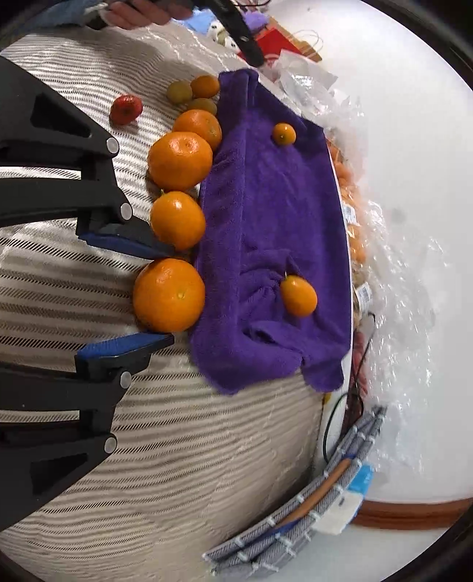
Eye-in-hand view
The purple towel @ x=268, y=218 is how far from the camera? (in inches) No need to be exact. roughly 8 inches
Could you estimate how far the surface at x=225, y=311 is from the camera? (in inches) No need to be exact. roughly 5 inches
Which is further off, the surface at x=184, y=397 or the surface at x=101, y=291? the surface at x=184, y=397
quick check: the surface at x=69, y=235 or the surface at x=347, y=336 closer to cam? the surface at x=69, y=235
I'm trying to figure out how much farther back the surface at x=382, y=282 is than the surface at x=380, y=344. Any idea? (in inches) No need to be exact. roughly 2 inches
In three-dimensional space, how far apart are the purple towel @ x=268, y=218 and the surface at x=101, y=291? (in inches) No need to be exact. roughly 6 inches
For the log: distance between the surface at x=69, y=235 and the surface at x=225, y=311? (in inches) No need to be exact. roughly 4 inches
